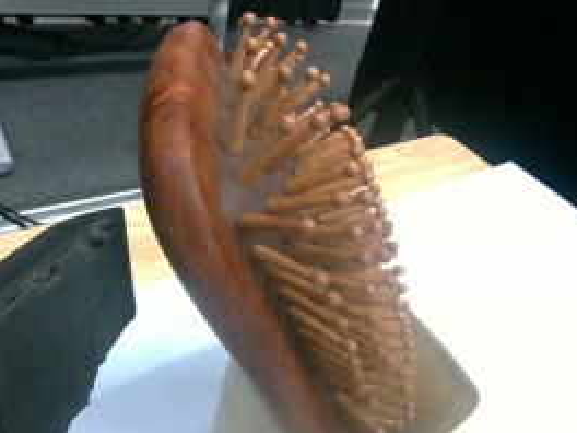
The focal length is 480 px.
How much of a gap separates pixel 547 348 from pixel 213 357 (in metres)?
0.25

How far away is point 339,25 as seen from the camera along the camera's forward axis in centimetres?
244.6

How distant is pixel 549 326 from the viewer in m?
0.37

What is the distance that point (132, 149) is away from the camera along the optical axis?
1.38 m

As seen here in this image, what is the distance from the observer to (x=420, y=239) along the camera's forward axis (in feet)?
1.36

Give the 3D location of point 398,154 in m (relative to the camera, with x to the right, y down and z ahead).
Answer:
(0.128, -0.072, 0.540)

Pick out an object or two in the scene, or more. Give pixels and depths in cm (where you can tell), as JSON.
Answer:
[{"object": "cup", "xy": [438, 407], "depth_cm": 17.6}, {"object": "brush", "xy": [208, 219]}]

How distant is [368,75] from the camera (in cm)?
141.6

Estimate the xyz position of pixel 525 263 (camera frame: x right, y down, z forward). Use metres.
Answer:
(0.218, 0.043, 0.421)

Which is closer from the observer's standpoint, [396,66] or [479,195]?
[479,195]

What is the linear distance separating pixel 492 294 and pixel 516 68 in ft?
3.07

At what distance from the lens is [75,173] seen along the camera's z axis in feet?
4.18

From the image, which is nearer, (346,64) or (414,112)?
(414,112)

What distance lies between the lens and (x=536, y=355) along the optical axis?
0.34 meters

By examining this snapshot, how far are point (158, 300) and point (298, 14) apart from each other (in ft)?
7.10

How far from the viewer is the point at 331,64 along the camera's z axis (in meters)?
2.06

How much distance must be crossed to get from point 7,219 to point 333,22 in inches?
73.74

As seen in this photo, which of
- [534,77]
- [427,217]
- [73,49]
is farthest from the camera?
[73,49]
